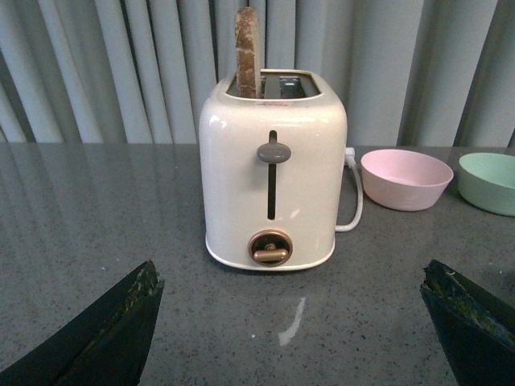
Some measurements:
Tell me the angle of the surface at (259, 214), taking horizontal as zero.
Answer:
88 degrees
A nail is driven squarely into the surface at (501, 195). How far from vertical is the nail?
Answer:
71 degrees
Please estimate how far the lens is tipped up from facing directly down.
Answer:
61 degrees
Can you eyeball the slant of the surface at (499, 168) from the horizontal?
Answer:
66 degrees
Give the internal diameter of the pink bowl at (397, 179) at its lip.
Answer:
11.3 cm
